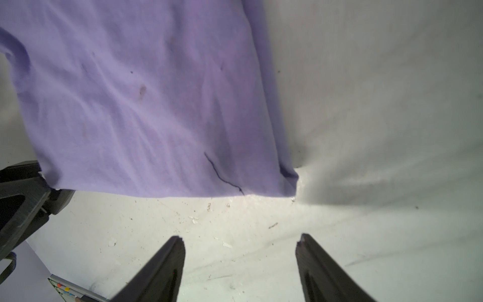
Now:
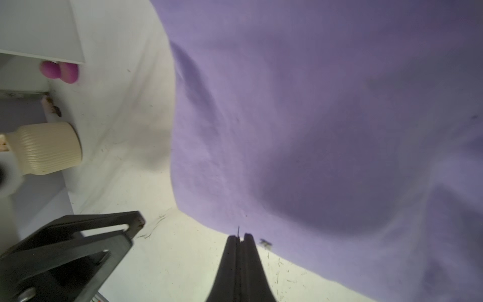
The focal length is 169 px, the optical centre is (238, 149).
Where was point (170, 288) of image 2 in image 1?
[87, 232]
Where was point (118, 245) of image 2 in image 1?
moved
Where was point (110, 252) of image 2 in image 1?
moved
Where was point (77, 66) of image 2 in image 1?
out of view
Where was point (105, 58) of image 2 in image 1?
out of view
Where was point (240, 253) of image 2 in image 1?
on the gripper
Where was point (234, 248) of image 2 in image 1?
on the gripper
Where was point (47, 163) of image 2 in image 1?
out of view
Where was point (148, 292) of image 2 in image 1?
[78, 249]
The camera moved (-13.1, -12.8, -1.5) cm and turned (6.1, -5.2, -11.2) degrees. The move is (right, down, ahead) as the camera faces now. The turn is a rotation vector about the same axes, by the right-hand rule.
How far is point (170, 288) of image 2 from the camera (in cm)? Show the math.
Match in image 1: (87, 232)
Lens distortion: small, but non-square pixels can throw off triangulation
Depth ≈ 31.5 cm
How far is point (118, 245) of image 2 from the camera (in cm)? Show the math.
Match in image 1: it moved, so can't triangulate
Depth ≈ 14.8 cm
